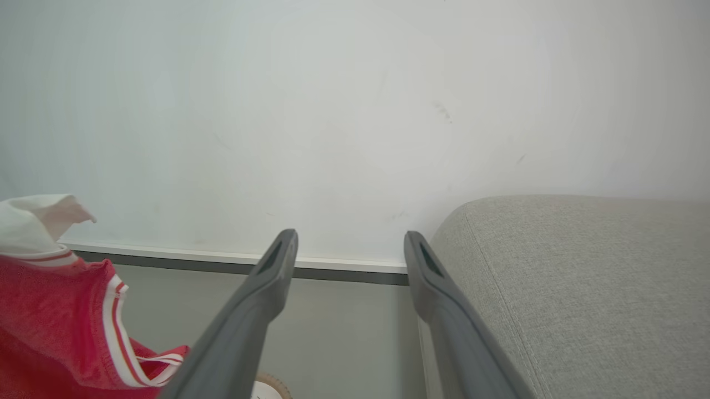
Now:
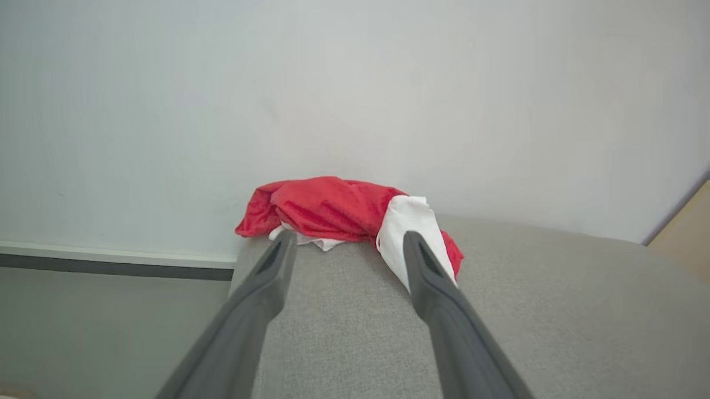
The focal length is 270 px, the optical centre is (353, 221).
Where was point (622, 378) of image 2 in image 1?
out of view
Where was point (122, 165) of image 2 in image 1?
[311, 184]
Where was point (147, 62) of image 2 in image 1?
[333, 87]
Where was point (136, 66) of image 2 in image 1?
[324, 94]
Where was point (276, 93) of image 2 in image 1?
[449, 91]
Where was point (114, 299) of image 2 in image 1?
[303, 300]
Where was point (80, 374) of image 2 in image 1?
[290, 366]
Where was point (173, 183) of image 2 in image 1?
[350, 195]
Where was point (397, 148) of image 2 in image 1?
[588, 126]
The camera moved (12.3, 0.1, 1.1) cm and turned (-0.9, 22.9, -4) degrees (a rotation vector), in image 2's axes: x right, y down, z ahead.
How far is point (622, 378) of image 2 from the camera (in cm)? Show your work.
In image 1: out of view, so can't triangulate
Depth by eye ≈ 23.9 cm
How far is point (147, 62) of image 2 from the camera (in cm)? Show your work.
In image 1: (333, 87)
Lens distortion: too large to triangulate
Depth by eye ≈ 40.2 cm
